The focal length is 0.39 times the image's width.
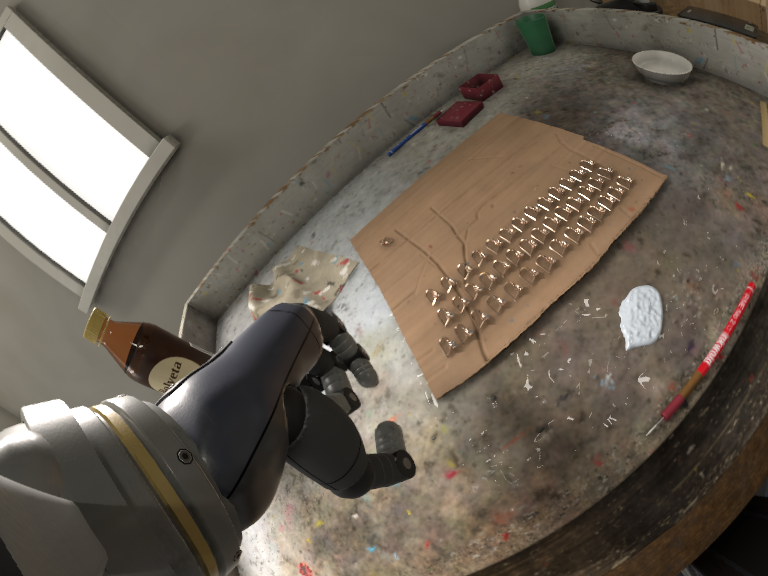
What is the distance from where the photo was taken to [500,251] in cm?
22.8

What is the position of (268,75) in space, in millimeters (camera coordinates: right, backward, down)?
(-231, -454, -425)

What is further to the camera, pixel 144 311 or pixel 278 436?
pixel 144 311

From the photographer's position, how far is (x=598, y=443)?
12.2 centimetres

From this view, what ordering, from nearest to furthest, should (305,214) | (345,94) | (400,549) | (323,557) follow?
(400,549)
(323,557)
(305,214)
(345,94)

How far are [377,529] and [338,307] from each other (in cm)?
22.1

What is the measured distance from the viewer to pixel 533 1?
1.135 feet

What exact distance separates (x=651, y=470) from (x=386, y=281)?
27.9cm

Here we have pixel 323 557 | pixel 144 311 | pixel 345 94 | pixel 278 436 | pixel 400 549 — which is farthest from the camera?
pixel 144 311

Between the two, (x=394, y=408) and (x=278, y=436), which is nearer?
(x=278, y=436)

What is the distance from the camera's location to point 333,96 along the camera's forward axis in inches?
20.93

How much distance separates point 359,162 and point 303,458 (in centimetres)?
45.0

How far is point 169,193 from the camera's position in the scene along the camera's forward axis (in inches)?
19.94

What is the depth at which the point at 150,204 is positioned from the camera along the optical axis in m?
0.497

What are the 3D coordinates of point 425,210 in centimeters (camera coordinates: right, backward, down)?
(4.5, -30.9, -8.3)

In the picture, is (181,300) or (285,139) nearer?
(285,139)

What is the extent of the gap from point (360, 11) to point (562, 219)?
59.9cm

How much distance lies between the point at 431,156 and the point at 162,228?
0.602 meters

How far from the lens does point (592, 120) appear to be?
0.764 feet

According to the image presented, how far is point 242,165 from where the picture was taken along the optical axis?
21.53 inches

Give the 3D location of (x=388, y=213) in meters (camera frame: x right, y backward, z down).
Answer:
(0.005, -0.346, -0.089)

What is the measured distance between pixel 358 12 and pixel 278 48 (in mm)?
185

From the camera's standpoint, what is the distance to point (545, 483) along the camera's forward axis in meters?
0.129
